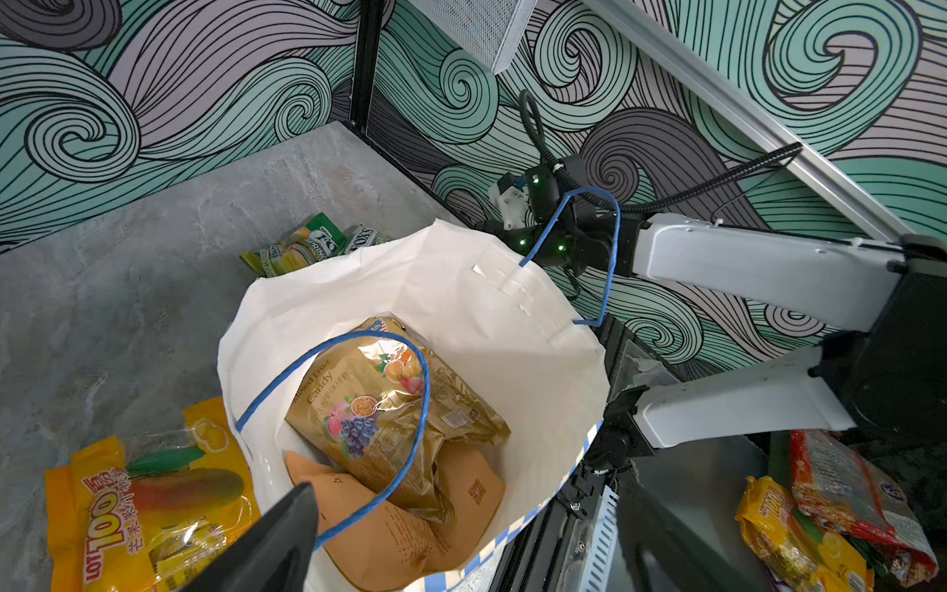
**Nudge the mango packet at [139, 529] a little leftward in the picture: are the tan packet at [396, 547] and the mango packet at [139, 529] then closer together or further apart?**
Further apart.

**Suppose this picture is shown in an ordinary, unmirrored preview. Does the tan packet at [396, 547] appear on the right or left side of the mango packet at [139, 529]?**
Right.

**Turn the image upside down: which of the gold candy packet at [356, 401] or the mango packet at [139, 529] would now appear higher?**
The mango packet.

